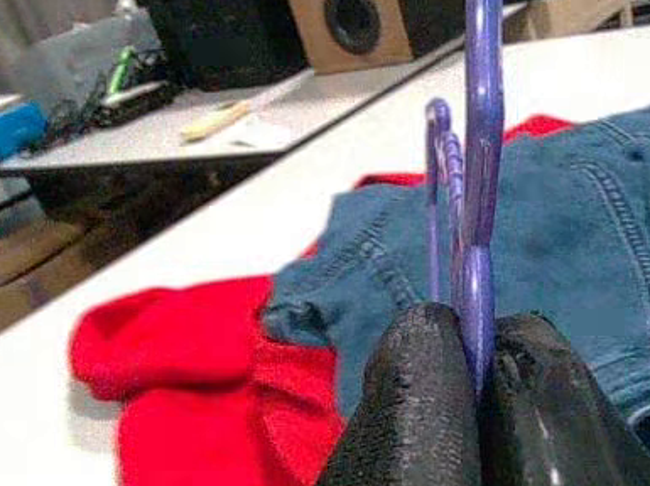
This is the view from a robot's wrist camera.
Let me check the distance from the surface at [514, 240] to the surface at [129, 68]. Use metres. 1.302
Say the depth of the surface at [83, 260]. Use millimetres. 1264
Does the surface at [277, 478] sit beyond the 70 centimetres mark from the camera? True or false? False.
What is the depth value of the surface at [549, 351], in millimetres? 75
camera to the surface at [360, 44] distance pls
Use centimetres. 109.5
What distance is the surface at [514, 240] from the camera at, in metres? 0.307
